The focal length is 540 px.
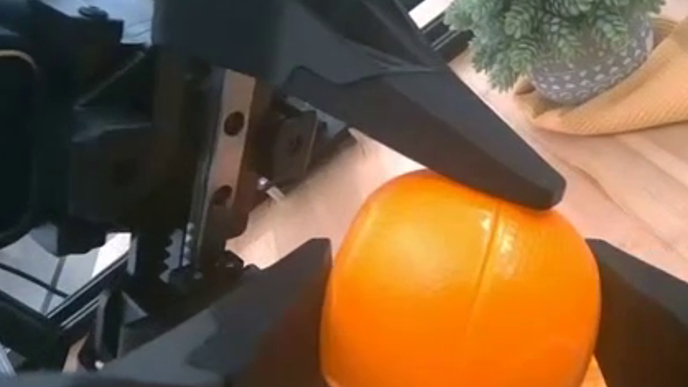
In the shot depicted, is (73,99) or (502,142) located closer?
(502,142)

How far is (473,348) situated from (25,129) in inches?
4.12

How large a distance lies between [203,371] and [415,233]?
45 millimetres

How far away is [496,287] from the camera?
0.278 feet

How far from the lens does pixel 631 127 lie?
33.3cm

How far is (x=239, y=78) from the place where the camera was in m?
0.137

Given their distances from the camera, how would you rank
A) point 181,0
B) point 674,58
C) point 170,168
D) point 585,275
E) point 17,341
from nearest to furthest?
point 585,275
point 181,0
point 170,168
point 674,58
point 17,341

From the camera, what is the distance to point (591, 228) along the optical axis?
1.011ft

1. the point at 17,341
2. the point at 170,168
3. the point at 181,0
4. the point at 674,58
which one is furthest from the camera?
the point at 17,341

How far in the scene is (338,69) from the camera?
0.349 feet

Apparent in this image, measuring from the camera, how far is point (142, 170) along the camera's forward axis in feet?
0.452

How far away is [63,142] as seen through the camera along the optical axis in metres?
0.128

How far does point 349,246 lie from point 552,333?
38mm

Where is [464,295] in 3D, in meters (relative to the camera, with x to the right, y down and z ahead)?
(0.020, 0.016, 0.085)

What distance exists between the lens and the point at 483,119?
9.9cm

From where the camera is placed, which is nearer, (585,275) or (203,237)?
(585,275)

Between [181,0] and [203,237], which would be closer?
[181,0]

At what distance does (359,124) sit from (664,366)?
0.223 ft

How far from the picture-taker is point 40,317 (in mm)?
617

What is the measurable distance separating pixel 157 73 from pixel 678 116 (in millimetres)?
314

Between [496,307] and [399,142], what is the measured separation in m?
0.037

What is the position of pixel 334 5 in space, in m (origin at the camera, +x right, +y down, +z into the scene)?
(-0.002, -0.040, 0.114)

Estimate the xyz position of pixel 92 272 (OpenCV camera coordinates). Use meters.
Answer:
(-0.296, 0.094, 0.684)
